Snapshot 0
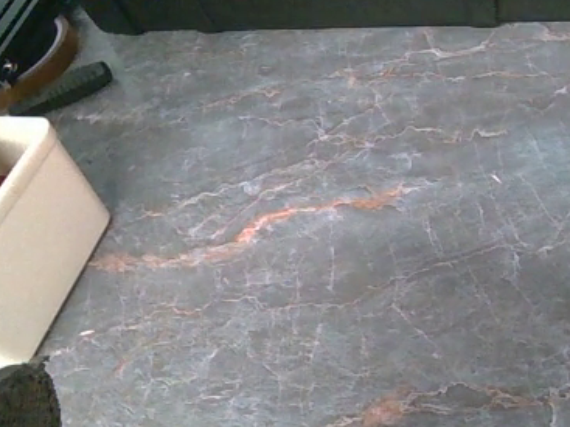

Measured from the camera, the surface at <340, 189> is 297 millimeters away.
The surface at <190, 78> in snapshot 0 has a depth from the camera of 390 millimeters.
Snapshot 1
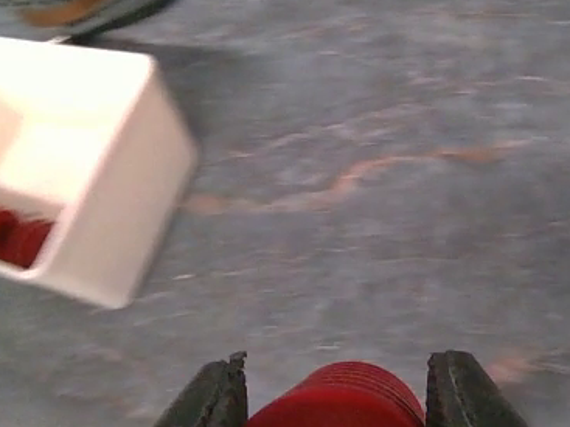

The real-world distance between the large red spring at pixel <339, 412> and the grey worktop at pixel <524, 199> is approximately 204 millimeters.
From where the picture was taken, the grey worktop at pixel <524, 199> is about 261 millimeters away.
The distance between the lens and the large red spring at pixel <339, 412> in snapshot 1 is 85 millimeters.
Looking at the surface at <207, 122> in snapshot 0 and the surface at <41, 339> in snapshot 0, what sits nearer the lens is the surface at <41, 339> in snapshot 0.
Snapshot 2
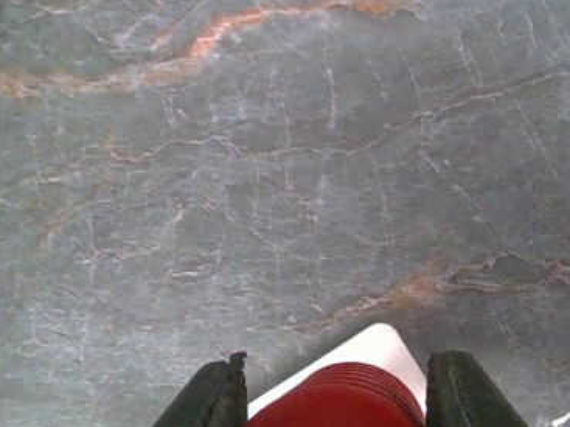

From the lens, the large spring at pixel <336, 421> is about 85 millimeters away.
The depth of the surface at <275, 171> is 199 millimeters.
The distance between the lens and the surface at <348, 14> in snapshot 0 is 349 millimeters.
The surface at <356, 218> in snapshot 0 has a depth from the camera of 285 millimeters.
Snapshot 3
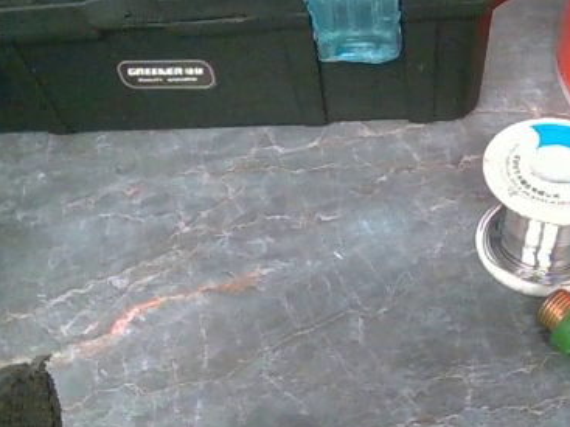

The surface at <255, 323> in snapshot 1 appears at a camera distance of 275 millimeters.
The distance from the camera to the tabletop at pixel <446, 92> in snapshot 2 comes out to 194 millimeters.
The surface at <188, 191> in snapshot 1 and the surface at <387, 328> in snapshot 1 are 127 millimeters apart.
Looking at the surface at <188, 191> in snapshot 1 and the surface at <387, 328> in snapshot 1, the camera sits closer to the surface at <387, 328> in snapshot 1.
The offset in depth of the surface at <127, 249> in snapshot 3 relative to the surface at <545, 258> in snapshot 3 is 72 millimeters.
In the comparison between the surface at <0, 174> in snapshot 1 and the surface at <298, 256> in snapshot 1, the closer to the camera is the surface at <298, 256> in snapshot 1.
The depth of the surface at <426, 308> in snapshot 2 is 182 millimeters.
